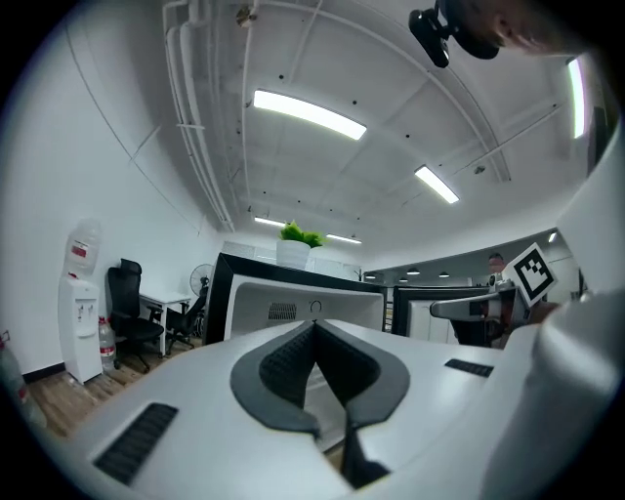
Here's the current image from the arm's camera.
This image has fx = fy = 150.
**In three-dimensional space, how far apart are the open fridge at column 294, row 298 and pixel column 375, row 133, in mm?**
Just about 2972 mm.

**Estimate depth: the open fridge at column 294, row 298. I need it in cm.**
Somewhere near 43.8 cm.

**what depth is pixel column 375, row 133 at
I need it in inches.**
That's 81.9 in.

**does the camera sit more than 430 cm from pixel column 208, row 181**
Nope

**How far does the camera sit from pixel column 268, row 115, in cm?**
That's 197.7 cm.

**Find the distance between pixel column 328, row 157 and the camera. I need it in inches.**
Depth: 109.8 in.

